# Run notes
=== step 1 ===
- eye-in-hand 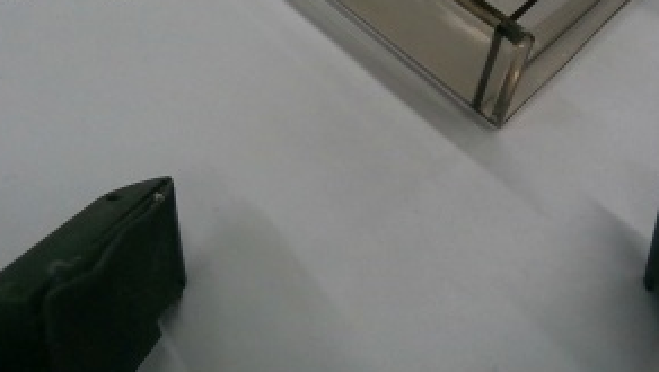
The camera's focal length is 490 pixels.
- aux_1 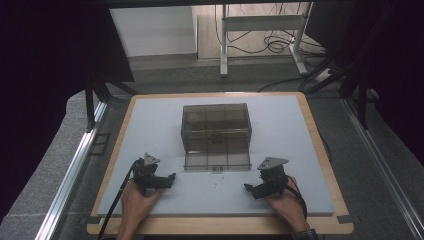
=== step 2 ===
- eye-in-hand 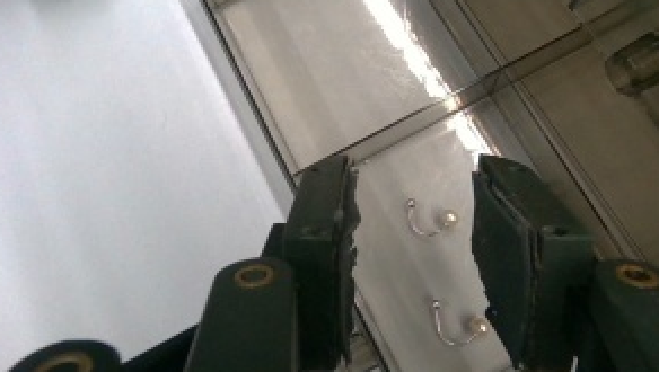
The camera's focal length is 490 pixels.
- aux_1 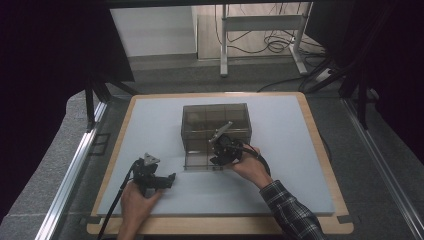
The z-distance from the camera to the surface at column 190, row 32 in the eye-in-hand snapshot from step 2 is 17 cm.
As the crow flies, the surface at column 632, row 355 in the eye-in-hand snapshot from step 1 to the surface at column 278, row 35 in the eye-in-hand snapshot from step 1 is 11 cm.
